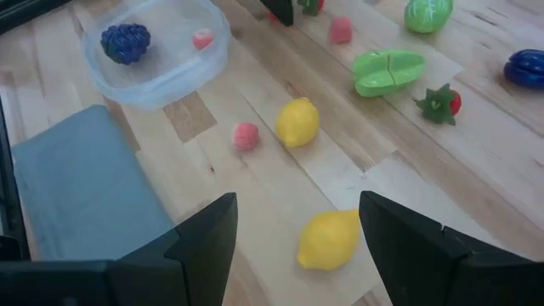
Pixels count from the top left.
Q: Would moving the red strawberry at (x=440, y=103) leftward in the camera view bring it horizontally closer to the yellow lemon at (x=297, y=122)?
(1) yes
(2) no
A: (1) yes
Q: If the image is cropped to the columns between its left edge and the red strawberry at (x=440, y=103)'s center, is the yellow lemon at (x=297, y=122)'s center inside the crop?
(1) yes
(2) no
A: (1) yes
